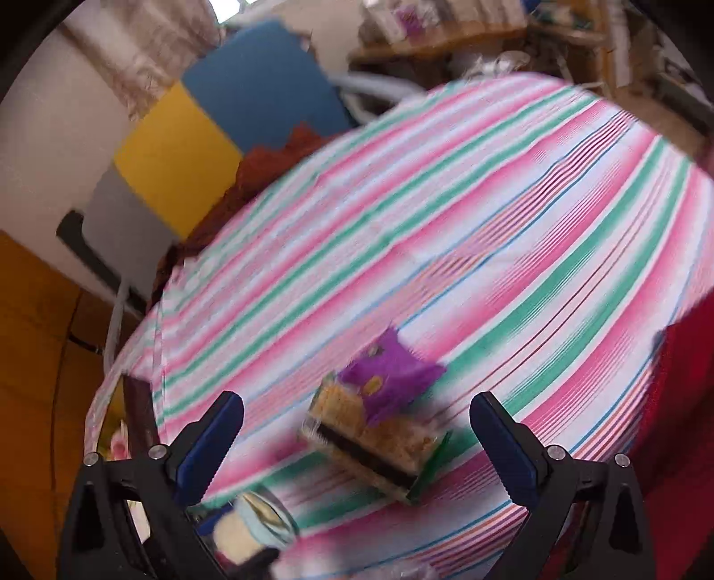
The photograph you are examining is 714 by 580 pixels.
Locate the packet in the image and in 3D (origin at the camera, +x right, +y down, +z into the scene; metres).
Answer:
(375,446), at (0.012, 0.088, 0.163)

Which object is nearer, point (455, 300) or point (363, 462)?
point (363, 462)

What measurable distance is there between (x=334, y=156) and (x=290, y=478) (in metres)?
0.395

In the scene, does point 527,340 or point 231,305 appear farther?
point 231,305

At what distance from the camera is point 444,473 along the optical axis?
0.493 ft

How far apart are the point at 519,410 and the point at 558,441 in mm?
37

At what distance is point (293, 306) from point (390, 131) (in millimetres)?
280

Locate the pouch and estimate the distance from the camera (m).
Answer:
(250, 526), 0.166 m

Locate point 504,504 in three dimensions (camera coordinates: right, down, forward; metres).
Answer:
(0.094, 0.122, 0.122)

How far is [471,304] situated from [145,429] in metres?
0.433

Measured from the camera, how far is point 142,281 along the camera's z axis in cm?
91.2

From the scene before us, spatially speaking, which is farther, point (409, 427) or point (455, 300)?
point (455, 300)

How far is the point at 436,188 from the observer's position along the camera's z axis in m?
0.253

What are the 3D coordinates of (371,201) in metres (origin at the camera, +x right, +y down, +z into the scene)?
(0.018, -0.120, 0.285)

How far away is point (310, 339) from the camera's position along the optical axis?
24.6 cm

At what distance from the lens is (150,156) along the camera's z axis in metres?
0.619

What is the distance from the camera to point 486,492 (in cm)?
13.2

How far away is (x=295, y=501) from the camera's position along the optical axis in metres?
0.183

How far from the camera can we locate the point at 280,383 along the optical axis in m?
0.240
